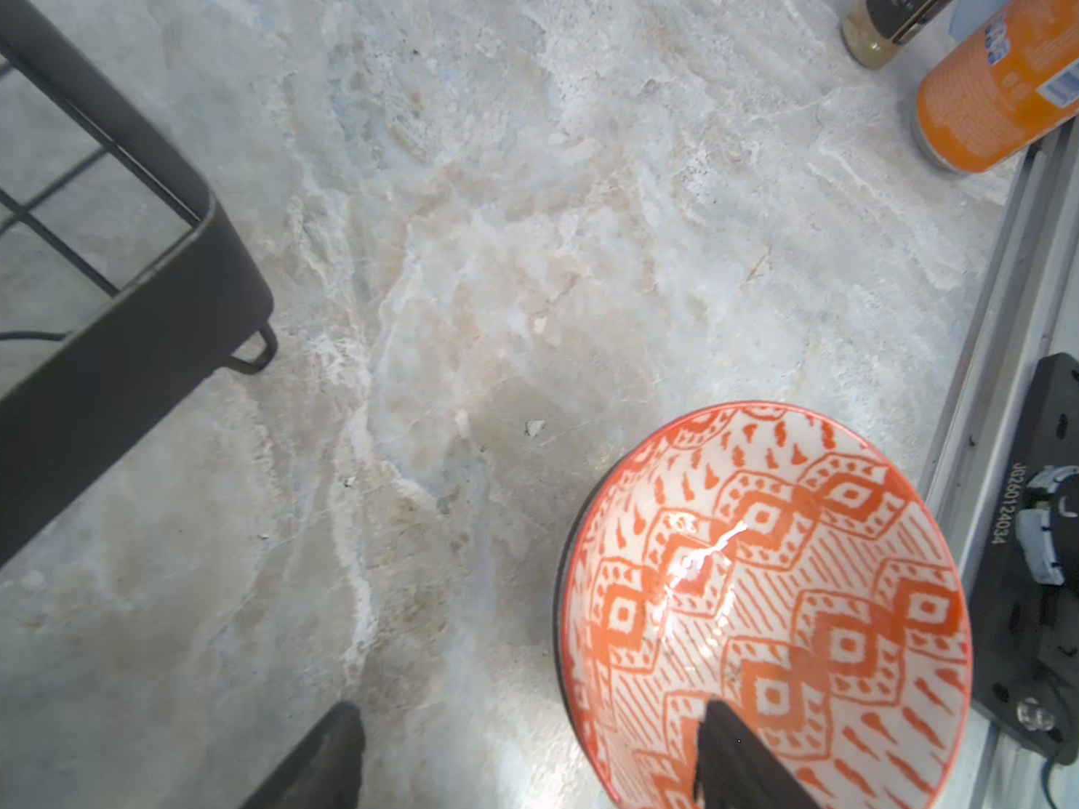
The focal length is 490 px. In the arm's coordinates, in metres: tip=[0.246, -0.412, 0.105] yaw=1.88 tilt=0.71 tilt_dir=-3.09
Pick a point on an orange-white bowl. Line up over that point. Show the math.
Orange-white bowl: pixel (766, 604)
Where the gripper would land: (472, 646)
Error right in the picture ≈ 0.102 m
Error up in the picture ≈ 0.015 m
Picture right, in the arm's axes = (cos(yaw), sin(yaw)) = (cos(1.88), sin(1.88)) = (-0.304, 0.953)
Picture up, in the arm's axes = (-sin(yaw), cos(yaw)) = (-0.953, -0.304)
Move = error right × picture right + error up × picture up = 0.102 × (-0.304, 0.953) + 0.015 × (-0.953, -0.304) = (-0.045, 0.093) m
Target = tip + move = (0.246, -0.412) + (-0.045, 0.093) = (0.201, -0.319) m
Distance to move = √((-0.045)² + 0.093²) = 0.103 m
Lined up already (within 0.02 m)? 0.103 ≥ 0.02, so no
